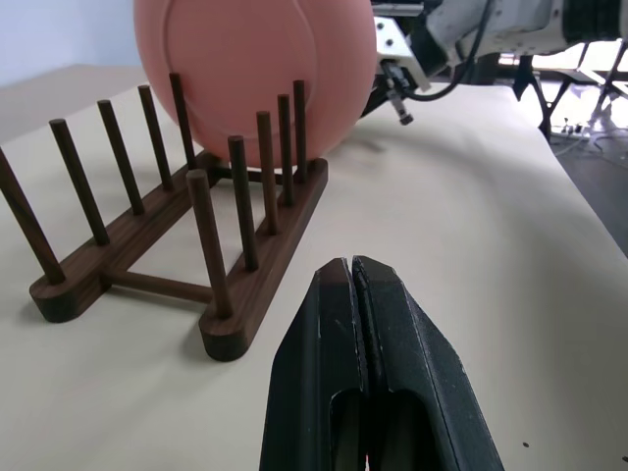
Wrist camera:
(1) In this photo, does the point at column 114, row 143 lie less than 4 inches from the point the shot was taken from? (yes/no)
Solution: No.
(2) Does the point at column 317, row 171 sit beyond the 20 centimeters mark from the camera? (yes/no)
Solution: Yes.
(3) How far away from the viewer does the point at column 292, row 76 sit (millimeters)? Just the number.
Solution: 288
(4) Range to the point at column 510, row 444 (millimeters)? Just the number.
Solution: 160
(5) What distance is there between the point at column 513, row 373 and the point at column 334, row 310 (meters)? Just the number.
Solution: 0.159
